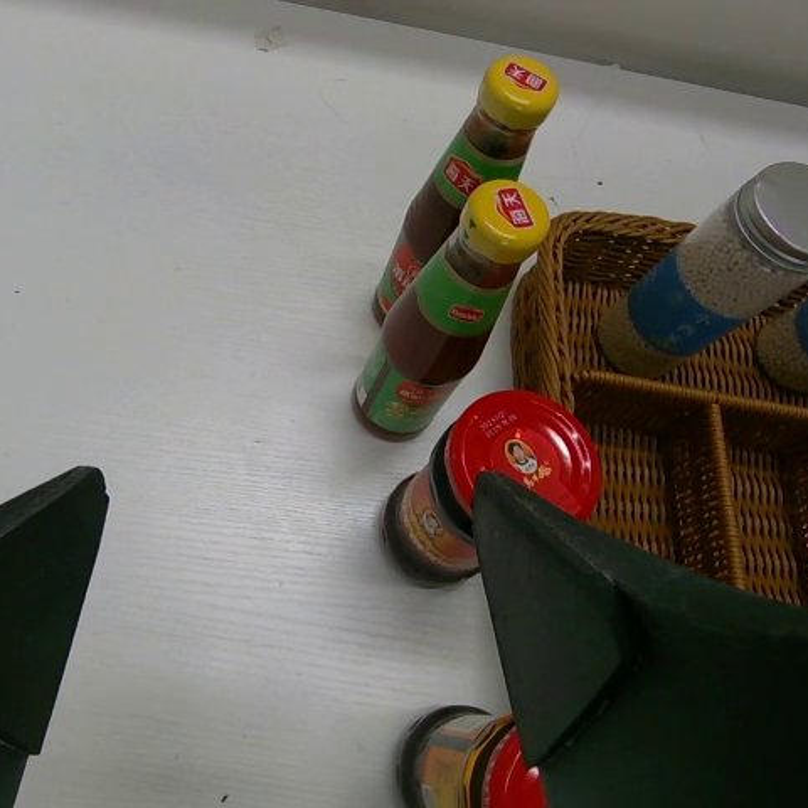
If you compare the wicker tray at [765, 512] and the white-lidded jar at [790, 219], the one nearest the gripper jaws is the white-lidded jar.
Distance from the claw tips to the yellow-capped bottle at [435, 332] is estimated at 0.177 m.
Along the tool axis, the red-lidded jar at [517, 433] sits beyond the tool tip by 0.087 m.
